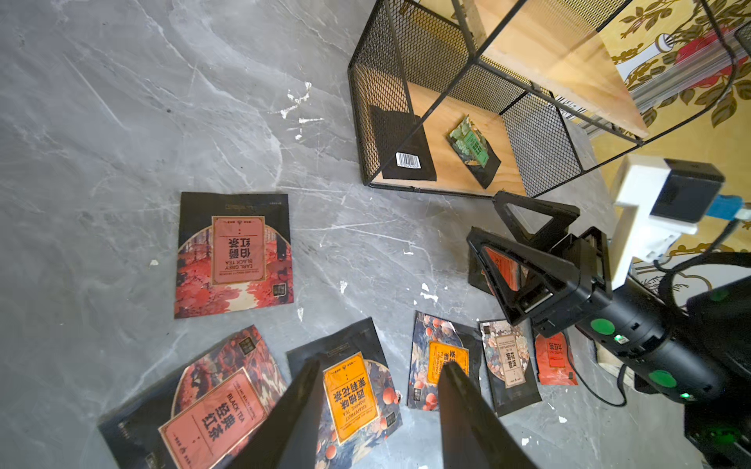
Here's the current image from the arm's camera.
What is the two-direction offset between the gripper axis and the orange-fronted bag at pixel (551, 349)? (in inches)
9.2in to the right; 8.2in down
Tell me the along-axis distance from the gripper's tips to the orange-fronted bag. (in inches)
7.2in
